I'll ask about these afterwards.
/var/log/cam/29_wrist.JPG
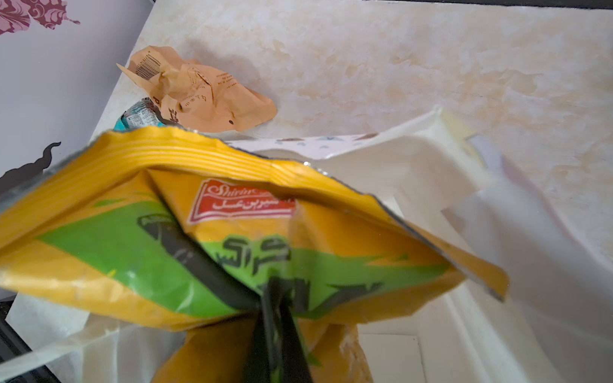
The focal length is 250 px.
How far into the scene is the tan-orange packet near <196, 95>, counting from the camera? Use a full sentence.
The tan-orange packet near <196, 95> is at a depth of 31.2 cm.
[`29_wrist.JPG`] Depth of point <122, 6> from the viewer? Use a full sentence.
Seen from the camera, point <122, 6> lies at a depth of 50.5 cm.
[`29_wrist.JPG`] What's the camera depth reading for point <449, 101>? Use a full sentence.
The depth of point <449, 101> is 34.6 cm.
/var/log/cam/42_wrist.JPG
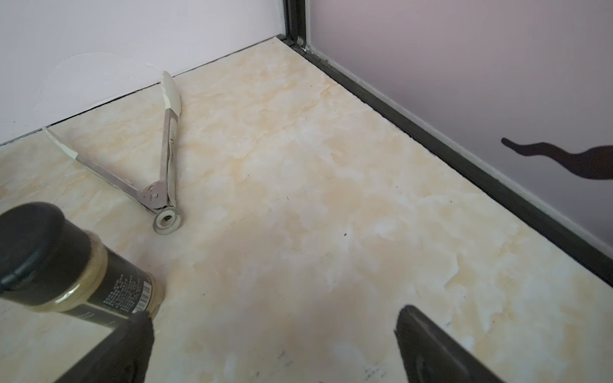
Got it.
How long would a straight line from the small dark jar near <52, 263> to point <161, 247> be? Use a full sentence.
Measured point to point, the small dark jar near <52, 263> and point <161, 247> are 11.1 cm apart.
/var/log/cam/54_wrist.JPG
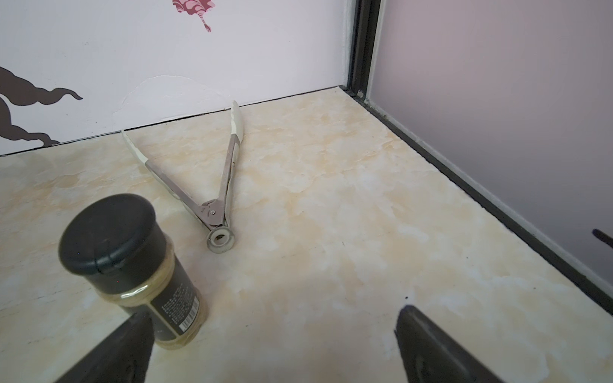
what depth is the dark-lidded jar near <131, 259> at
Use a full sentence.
In this image, the depth of the dark-lidded jar near <131, 259> is roughly 10.5 cm.
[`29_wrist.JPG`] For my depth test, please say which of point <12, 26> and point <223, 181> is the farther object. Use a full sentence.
Given point <12, 26> and point <223, 181>, the farther one from the lens is point <12, 26>.
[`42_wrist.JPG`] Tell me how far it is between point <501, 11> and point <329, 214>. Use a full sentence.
Between point <501, 11> and point <329, 214>, the distance is 20.7 cm.
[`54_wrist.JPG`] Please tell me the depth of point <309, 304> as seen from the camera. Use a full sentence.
Point <309, 304> appears at a camera distance of 19.6 cm.
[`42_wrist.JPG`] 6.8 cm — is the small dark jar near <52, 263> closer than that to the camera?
No.
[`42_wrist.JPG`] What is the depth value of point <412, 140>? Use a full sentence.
Along the camera's viewing axis, point <412, 140> is 26.9 cm out.
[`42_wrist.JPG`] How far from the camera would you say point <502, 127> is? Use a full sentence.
Seen from the camera, point <502, 127> lies at a depth of 26.2 cm.
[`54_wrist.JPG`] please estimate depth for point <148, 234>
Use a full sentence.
The distance between the lens and point <148, 234> is 11.0 cm.
